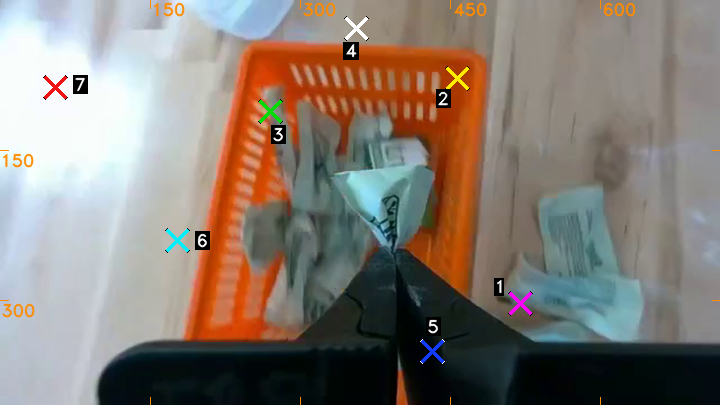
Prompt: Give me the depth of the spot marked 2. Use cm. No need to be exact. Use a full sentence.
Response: The spot marked 2 lies at roughly 16 centimetres from the camera.

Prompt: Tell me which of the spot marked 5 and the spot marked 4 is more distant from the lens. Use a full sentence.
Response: Of the spot marked 5 and the spot marked 4, the one sitting further away is the spot marked 4.

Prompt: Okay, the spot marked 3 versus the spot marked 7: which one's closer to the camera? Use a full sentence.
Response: Between the spot marked 3 and the spot marked 7, the lens is nearest to the spot marked 3.

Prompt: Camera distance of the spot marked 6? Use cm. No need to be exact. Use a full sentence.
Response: From where the picture was taken, the spot marked 6 is about 22 centimetres away.

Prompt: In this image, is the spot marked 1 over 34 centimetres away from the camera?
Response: Nope.

